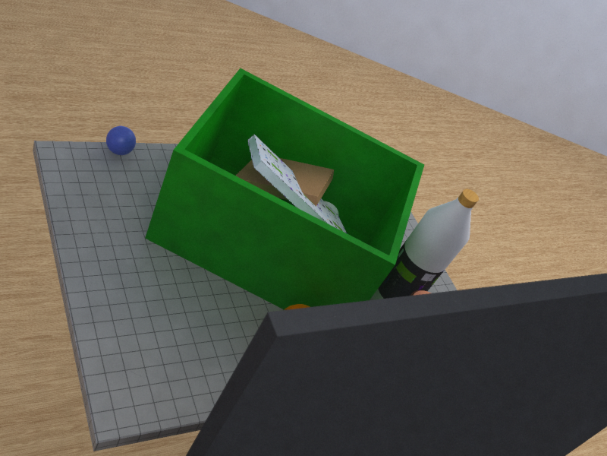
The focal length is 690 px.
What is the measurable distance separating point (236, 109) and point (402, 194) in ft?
1.204

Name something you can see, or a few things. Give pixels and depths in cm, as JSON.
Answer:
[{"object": "book", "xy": [288, 182], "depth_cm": 119.5}, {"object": "bottle", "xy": [430, 248], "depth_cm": 120.3}, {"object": "ball", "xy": [121, 140], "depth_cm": 132.9}]

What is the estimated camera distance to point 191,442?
6.724ft

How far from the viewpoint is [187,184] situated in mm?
1142

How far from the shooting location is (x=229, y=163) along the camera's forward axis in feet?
4.798

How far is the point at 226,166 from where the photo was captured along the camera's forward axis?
145.8 centimetres

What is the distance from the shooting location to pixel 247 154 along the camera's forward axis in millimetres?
1434

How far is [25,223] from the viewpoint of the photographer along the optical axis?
2.352 meters

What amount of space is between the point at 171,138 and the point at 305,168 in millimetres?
1672

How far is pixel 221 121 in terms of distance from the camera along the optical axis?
1.332 m

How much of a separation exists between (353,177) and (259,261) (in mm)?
303

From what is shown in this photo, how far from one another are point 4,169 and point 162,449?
117.0cm

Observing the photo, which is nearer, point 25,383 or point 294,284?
point 294,284

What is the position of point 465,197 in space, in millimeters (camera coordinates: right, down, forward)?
(270, -51, 1154)

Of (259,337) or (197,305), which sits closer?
(259,337)

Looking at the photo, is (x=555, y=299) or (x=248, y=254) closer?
(x=555, y=299)

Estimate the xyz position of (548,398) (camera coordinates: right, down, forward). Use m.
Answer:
(0.311, 0.216, 0.880)

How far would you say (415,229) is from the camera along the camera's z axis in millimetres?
1235
